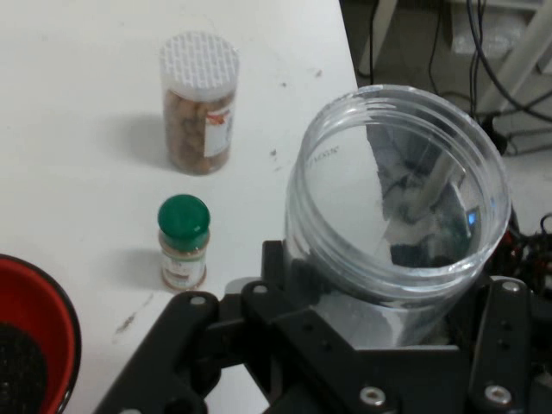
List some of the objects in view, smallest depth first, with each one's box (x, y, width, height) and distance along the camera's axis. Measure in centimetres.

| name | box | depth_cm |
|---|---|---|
| green lid spice jar | [158, 195, 52, 96] | 36.0 |
| red bowl | [0, 254, 81, 160] | 38.3 |
| plastic jar of nuts | [160, 32, 79, 143] | 41.3 |

